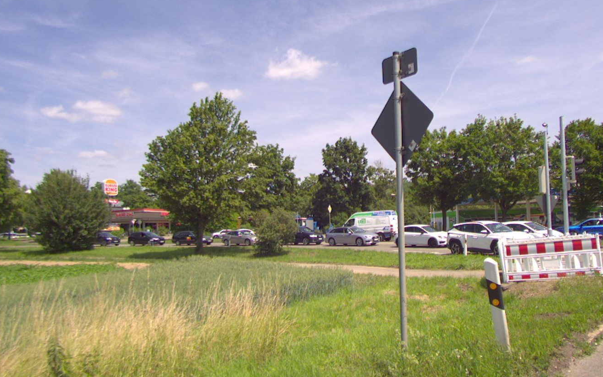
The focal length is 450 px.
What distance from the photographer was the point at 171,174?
99.4 feet

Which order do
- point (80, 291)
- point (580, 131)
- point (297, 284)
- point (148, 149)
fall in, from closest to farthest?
point (297, 284), point (80, 291), point (148, 149), point (580, 131)

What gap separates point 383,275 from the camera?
1595 centimetres

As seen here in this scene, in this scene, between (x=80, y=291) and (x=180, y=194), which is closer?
(x=80, y=291)

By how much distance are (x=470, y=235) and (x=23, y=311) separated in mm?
18048

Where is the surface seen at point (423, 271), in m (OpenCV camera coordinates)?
(4.60, 3.02, 16.71)

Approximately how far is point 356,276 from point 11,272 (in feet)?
54.8

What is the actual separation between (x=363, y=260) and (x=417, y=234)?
698 centimetres

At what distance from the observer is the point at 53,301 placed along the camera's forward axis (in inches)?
526

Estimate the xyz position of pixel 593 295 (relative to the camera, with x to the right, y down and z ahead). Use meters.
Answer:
(4.88, 1.71, 7.26)

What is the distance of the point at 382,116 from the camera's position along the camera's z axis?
15.0ft

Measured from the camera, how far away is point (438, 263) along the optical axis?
59.7 ft

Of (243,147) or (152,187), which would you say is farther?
(243,147)

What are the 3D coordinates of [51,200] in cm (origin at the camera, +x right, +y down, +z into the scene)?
(-2026, 98, 3785)

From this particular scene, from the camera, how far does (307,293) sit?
503 inches

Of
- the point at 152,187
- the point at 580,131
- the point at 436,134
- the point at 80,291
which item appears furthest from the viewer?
the point at 436,134

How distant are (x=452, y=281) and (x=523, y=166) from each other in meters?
34.3

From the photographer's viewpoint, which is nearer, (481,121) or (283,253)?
(283,253)

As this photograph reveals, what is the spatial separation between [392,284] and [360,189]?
124 ft

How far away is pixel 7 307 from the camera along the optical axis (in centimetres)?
1272

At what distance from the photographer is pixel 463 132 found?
48.6m

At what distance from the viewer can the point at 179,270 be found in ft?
64.5

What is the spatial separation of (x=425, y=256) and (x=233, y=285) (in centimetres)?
1124
